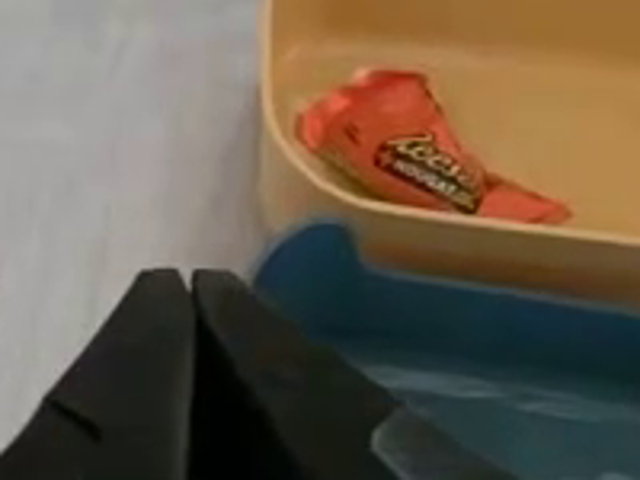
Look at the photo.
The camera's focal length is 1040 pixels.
What's the camera depth reading for the spot at pixel x=65, y=30? Roughly is fine.
0.32 m, roughly.
Q: distance between the spot at pixel x=65, y=30 and the spot at pixel x=180, y=171? Roughly is fine.
About 0.06 m, straight-line.
What depth would a depth sensor at the camera report for the spot at pixel x=180, y=171? Roughly is fine.
Its depth is about 0.31 m.
